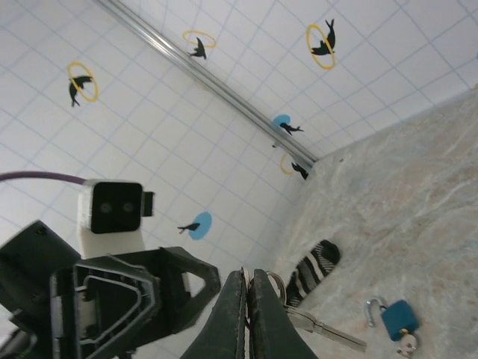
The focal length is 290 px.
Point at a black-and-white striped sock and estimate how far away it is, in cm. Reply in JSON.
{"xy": [317, 265], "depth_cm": 56.5}
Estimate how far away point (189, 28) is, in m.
0.773
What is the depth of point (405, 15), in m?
0.496
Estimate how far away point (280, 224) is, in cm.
90.3
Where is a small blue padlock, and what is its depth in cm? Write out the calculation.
Pixel: (400, 321)
Edges: (389, 336), (393, 303)
Size in the image = sqrt((393 - 389)^2 + (336 - 303)^2) = 33 px
True size: about 3.9 cm
Depth = focal length * true size / size in the image = 290 * 3.9 / 33 = 34.3 cm
